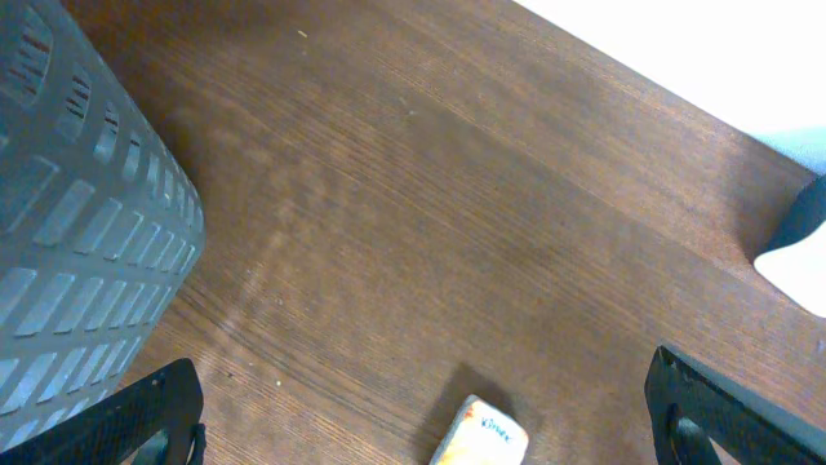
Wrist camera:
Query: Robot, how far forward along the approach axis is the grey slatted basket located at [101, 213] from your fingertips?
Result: 0.092 metres
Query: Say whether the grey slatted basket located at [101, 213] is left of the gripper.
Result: Yes
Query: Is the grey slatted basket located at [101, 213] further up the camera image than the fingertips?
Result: Yes
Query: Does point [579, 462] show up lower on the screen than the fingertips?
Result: Yes
